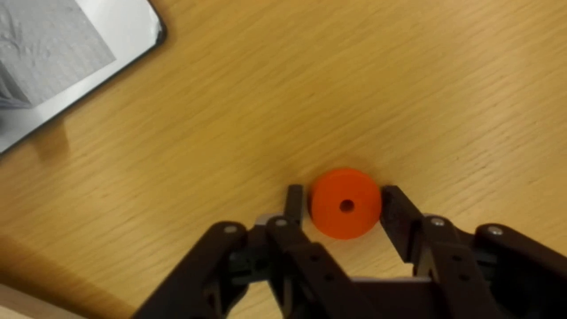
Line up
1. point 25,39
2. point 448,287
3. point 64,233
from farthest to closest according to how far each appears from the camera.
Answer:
point 64,233 → point 25,39 → point 448,287

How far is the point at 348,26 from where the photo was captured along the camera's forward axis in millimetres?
143

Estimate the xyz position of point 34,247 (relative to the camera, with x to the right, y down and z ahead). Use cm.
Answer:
(-12.8, 4.4, 16.6)

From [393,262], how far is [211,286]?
0.117 m

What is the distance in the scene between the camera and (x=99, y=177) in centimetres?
15.8

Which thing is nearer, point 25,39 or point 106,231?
point 25,39

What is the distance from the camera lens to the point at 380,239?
0.171 meters

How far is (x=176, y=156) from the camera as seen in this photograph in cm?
15.6

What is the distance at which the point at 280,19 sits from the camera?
141 millimetres

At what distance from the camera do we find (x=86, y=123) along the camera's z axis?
151mm

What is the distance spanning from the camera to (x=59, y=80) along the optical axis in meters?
0.141

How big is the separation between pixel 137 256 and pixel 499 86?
0.197 metres

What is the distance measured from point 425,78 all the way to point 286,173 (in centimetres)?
7.8

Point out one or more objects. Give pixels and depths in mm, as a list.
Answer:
- orange disc [344,195]: 152 mm

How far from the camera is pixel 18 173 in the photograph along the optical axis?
0.156m

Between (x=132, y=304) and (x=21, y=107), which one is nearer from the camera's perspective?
(x=21, y=107)

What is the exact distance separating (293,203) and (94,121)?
9.9 cm

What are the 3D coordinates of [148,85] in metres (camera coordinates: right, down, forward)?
(-0.061, -0.034, 0.147)
